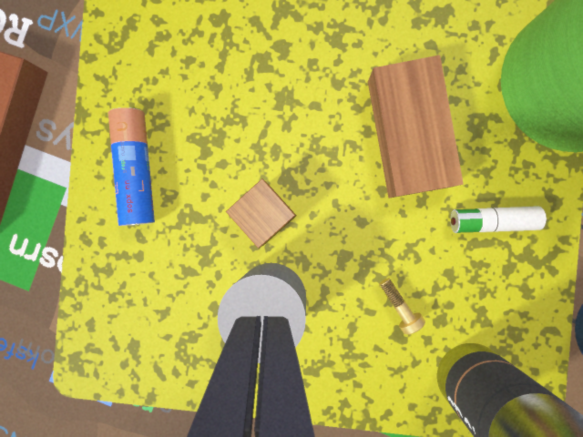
### Measure how much further back the bolt at (403, 309) is relative to the cylinder at (265, 299).
approx. 3.6 cm

### Tell me the distance from the viewpoint to the battery at (131, 167).
approx. 22.3 cm

### What depth does the camera see the surface at (443, 419) at?
approx. 23.5 cm

### Could you tell me how far apart the cylinder at (265, 299) and the bottle at (502, 397) really are?
approx. 11.8 cm

### please estimate depth for the block at (260, 213)
approx. 21.1 cm

### Camera distance of the bottle at (502, 397)?
approx. 17.1 cm

### Distance, the block at (260, 213) to the surface at (210, 32)?
approx. 12.6 cm

